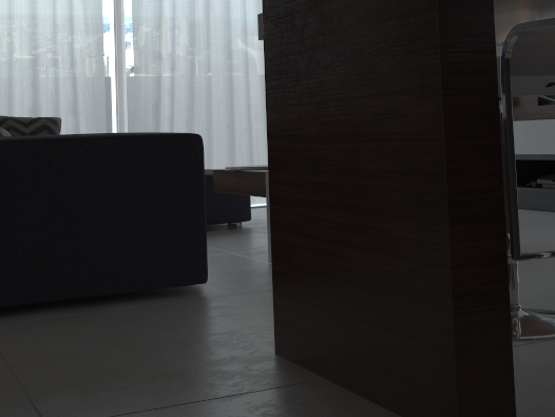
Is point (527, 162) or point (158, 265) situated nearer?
point (158, 265)

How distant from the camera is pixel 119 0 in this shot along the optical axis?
246 inches

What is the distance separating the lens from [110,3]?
20.5ft

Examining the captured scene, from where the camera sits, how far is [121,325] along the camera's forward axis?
8.38 feet

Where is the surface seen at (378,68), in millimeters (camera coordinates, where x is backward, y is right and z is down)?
(-1605, 175, -243)

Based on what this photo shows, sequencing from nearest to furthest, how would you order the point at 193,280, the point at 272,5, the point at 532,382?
the point at 532,382, the point at 272,5, the point at 193,280

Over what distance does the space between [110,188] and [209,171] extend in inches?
94.9

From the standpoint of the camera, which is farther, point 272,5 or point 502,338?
point 272,5

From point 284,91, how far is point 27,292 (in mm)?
1175

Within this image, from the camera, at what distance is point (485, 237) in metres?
1.47

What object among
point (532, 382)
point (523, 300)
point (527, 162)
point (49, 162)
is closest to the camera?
point (532, 382)

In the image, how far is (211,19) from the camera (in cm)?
640

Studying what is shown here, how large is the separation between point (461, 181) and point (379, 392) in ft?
1.47

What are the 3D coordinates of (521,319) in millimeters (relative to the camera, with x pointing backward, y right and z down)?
(-2232, 577, 260)

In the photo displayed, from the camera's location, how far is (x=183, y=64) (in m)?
6.34

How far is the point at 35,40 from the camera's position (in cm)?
595

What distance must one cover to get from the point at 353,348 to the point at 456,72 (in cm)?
59

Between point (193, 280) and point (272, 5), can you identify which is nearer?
point (272, 5)

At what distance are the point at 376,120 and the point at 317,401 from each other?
20.4 inches

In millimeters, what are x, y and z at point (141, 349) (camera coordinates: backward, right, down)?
(-2253, -310, 319)

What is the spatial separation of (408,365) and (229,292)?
144 centimetres

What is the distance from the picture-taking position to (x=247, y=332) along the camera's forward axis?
2.38 metres

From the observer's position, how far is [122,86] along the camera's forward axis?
6.30 metres
